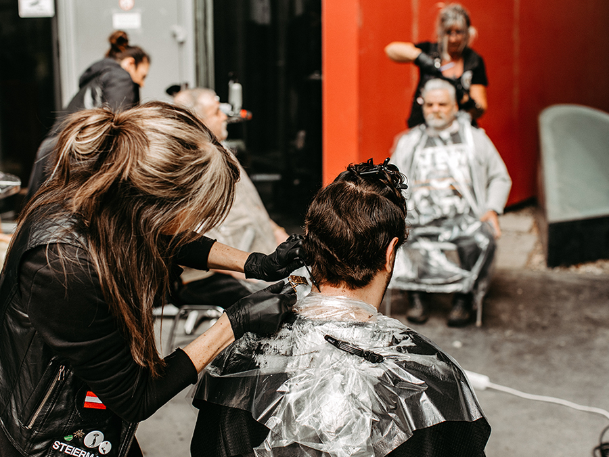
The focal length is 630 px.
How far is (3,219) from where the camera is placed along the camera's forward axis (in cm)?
483

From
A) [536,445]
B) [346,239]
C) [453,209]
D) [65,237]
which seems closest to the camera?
[65,237]

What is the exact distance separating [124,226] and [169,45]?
11.7 ft

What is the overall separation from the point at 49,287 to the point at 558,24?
6.13 metres

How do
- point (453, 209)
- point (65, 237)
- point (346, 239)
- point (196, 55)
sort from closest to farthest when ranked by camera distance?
1. point (65, 237)
2. point (346, 239)
3. point (453, 209)
4. point (196, 55)

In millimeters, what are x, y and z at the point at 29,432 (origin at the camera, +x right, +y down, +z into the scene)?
(-515, 382, 1183)

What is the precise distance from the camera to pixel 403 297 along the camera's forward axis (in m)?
4.24

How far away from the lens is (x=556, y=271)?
4691 mm

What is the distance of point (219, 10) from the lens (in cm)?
440

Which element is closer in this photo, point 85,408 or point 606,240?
point 85,408

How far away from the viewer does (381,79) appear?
4.33m

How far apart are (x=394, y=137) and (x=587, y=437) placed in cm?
258

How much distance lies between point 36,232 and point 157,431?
168cm

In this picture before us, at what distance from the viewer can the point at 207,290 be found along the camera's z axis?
273 cm

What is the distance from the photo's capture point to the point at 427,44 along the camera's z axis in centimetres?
401

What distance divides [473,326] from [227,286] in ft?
5.41

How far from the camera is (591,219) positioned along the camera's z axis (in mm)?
4717

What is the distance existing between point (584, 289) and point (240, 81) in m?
2.75

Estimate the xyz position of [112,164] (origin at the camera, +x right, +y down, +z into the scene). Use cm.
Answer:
(-34, -11, 112)

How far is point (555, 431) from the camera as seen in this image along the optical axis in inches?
99.8

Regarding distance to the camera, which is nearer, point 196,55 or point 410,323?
point 410,323

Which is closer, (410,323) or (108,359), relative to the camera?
(108,359)

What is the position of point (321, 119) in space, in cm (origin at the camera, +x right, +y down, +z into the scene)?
(11, -75, 438)
